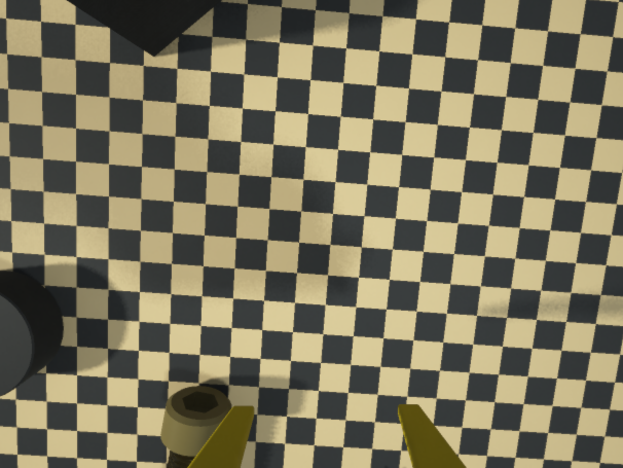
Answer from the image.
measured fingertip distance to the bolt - 7.8 centimeters.
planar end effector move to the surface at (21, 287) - 14.4 centimeters left, then 2.5 centimeters up.
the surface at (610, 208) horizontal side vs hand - Right.
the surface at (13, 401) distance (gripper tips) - 18.0 centimeters.
